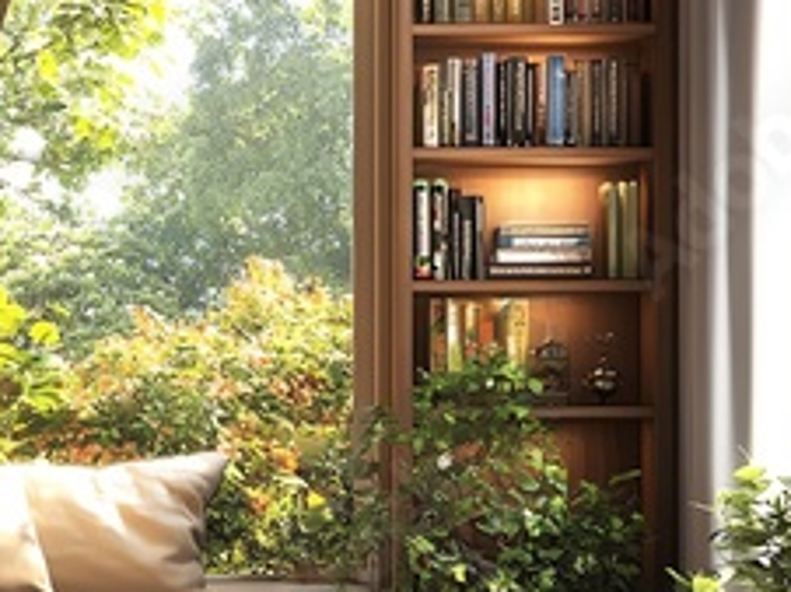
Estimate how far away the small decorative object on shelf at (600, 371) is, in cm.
596.5
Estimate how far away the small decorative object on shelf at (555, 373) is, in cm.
596.9
